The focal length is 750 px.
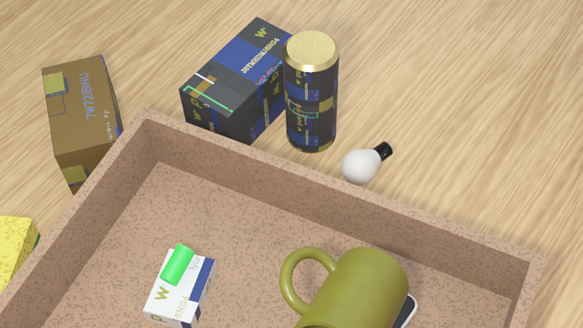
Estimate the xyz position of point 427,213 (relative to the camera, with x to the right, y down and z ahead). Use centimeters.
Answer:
(11.9, 4.4, 65.7)

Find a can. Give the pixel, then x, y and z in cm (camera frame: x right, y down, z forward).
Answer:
(311, 90), at (1.9, -6.9, 70.4)

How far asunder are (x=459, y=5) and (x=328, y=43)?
0.946 ft

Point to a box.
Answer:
(239,85)

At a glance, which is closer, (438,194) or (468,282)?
(468,282)

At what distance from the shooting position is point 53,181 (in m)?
0.778

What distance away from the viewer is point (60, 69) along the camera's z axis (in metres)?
0.774

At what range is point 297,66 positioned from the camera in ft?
2.248

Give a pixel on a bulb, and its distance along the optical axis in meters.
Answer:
(364, 163), 0.739 meters

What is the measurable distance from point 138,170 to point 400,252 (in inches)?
10.67

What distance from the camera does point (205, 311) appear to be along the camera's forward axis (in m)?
0.686

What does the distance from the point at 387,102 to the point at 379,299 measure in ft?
1.016

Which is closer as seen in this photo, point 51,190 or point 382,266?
point 382,266

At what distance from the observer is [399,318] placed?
0.668 meters

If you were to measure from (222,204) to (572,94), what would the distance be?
40.5 centimetres

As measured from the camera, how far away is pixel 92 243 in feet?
2.346

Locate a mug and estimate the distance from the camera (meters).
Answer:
(348, 289), 0.571 meters

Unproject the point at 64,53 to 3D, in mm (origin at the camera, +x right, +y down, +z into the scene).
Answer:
(-269, -131, 885)

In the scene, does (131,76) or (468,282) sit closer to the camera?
(468,282)

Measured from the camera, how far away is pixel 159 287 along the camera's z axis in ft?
2.220

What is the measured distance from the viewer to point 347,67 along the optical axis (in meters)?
0.861
